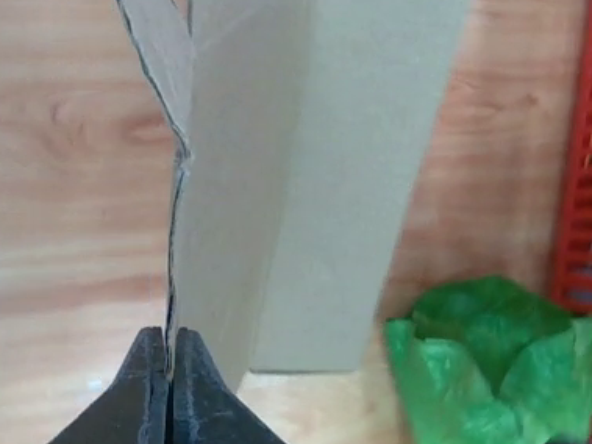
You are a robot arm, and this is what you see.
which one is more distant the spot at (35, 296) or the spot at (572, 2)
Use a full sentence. Of the spot at (35, 296) and the spot at (572, 2), the one sitting further away is the spot at (572, 2).
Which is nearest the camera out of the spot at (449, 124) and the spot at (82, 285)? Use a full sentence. Of the two, the spot at (449, 124) and the spot at (82, 285), the one nearest the camera is the spot at (82, 285).
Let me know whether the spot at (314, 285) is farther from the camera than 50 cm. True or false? false
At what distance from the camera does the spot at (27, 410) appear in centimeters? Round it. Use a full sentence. The range from the camera to the spot at (27, 410) is 36 cm.
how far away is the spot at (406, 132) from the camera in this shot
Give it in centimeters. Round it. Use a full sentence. The picture puts the spot at (406, 132) at a depth of 24 cm.
